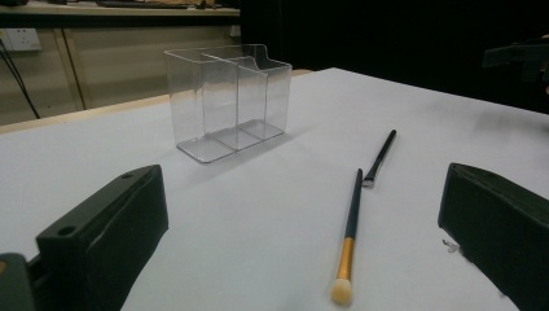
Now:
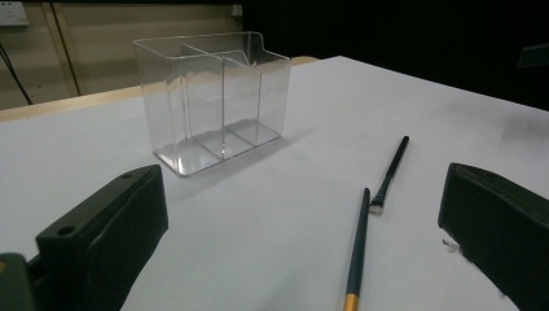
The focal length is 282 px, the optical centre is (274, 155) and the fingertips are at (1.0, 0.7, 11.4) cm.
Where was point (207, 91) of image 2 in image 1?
[224, 92]
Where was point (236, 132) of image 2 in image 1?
[246, 130]
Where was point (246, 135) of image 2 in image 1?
[255, 132]
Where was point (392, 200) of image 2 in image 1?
[382, 177]
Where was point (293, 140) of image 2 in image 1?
[295, 135]
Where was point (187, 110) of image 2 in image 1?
[206, 109]
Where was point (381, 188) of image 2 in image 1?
[372, 168]
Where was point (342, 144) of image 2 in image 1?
[338, 138]
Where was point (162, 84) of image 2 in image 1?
[187, 86]
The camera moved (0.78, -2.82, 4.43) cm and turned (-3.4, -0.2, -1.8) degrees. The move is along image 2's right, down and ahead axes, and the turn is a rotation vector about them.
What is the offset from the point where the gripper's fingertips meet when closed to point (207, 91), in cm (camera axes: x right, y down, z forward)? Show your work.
Match in image 1: (224, 92)
Lens distortion: small
Corrected for the turn = (224, 92) rotated by (3.4, 0.2, 1.8) degrees = (227, 73)
Parallax in x = 227 - 207 = 20 px
Pixels from centre = 227 - 274 = -47 px
Depth = (focal length * move right - pixels from centre * move ahead) / parallax = (282 * 0.78 - (-47) * 4.43) / 20 = (219.96 - (-208.21)) / 20 = 428.17 / 20 = 21.4 cm
Right of the camera = (x - centre x) * depth / focal length = (207 - 274) * 21.4 / 282 = -5.1 cm
Down from the camera = (y - centre y) * depth / focal length = (91 - 155) * 21.4 / 282 = -4.9 cm
From the fingertips = (right, down, depth) - fingertips = (-5.1, -4.9, 21.4) - (1.0, 0.7, 11.4) = (-6.1, -5.6, 10.0) cm
Between the fingers? no
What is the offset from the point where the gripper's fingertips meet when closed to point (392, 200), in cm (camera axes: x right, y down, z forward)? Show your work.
Match in image 1: (382, 177)
Lens distortion: small
Corrected for the turn = (382, 177) rotated by (3.4, 0.2, 1.8) degrees = (382, 164)
Parallax in y = 164 - 200 = -36 px
Pixels from centre = 164 - 155 = 9 px
Depth = (focal length * move down - pixels from centre * move ahead) / parallax = (282 * (-2.82) - 9 * 4.43) / (-36) = (-795.24 - 39.87) / (-36) = -835.11 / (-36) = 23.2 cm
Right of the camera = (x - centre x) * depth / focal length = (392 - 274) * 23.2 / 282 = 9.7 cm
Down from the camera = (y - centre y) * depth / focal length = (200 - 155) * 23.2 / 282 = 3.7 cm
From the fingertips = (right, down, depth) - fingertips = (9.7, 3.7, 23.2) - (1.0, 0.7, 11.4) = (8.7, 3.0, 11.8) cm
Between the fingers? no
